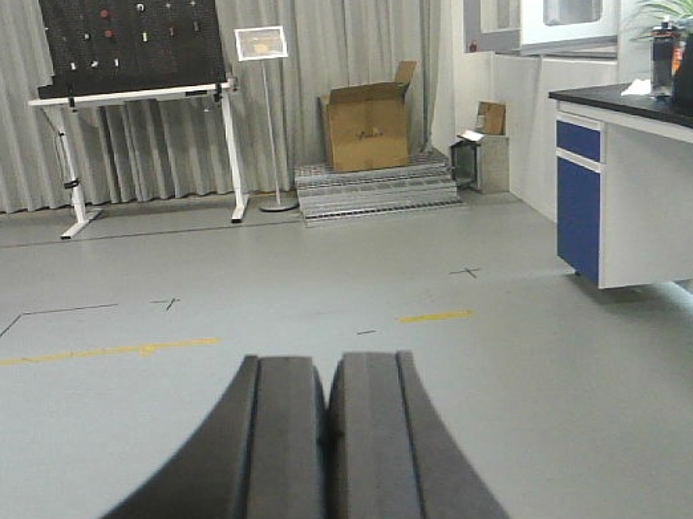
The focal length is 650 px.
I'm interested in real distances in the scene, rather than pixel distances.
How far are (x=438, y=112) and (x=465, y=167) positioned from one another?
0.564 meters

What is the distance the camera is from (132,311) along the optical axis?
9.011 ft

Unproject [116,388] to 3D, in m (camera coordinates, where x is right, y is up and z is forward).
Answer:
(-0.743, -0.415, 2.123)

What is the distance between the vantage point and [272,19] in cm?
434.7

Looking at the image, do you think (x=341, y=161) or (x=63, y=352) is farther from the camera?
(x=341, y=161)

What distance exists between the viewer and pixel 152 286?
3.023 metres

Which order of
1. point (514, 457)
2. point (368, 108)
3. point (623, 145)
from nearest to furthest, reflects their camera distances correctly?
point (514, 457) → point (623, 145) → point (368, 108)

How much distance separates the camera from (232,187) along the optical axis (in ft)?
15.268

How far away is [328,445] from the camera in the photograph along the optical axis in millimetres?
92

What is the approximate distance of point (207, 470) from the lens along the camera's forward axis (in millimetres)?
84

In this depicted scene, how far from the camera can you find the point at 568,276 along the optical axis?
2.750 m

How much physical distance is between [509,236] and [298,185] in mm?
1395

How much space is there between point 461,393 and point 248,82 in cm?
314.2

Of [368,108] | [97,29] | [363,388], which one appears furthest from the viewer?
[368,108]

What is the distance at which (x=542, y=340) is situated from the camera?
2226mm

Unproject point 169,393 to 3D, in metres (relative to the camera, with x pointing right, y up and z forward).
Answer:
(-0.554, -0.419, 2.059)

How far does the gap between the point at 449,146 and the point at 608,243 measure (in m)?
2.468

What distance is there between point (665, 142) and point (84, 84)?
10.051ft

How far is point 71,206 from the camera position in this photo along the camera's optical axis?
4654 millimetres

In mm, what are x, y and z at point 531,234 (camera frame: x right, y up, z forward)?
(930, 128, 3330)

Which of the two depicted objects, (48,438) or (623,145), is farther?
(623,145)

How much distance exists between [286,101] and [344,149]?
768 mm

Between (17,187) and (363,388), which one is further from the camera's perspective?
(17,187)
